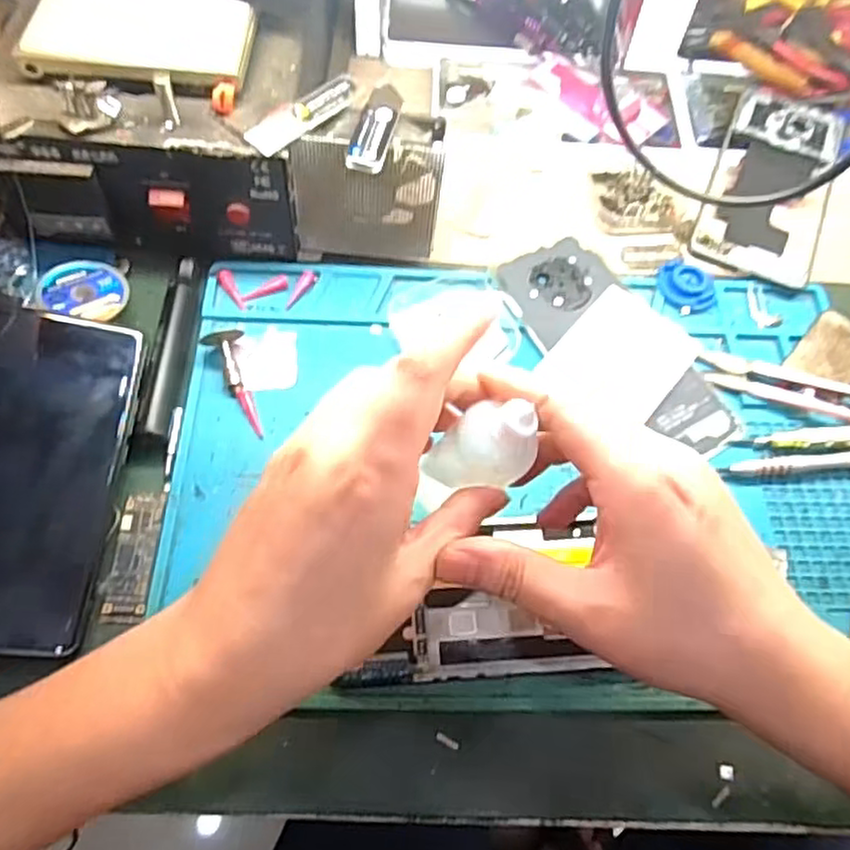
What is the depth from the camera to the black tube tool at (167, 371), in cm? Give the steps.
Edges: (189, 259), (153, 460)
Real size parallel to the image plane ≈ 11.1 cm
Size in the image = √((189 − 153)² + (460 − 259)²) = 204 px
Focal length ≈ 680 px
Distance = focal length × real size / size in the image = 680 × 11.1 / 204 = 37.0 cm
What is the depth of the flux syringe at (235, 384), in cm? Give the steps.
Edges: (203, 337), (262, 438)
Real size parallel to the image plane ≈ 6.4 cm
Size in the image = √((262 − 203)² + (438 − 337)²) = 117 px
Distance = focal length × real size / size in the image = 680 × 6.4 / 117 = 37.2 cm
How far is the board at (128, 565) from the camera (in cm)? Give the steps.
Edges: (142, 493), (118, 623)
Real size parallel to the image plane ≈ 6.3 cm
Size in the image = √((142 − 118)² + (623 − 493)²) = 132 px
Distance = focal length × real size / size in the image = 680 × 6.3 / 132 = 32.5 cm
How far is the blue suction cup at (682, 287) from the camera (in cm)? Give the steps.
Edges: (656, 287), (714, 287)
Real size parallel to the image plane ≈ 3.6 cm
Size in the image = 714 − 656 = 58 px
Distance = focal length × real size / size in the image = 680 × 3.6 / 58 = 42.2 cm
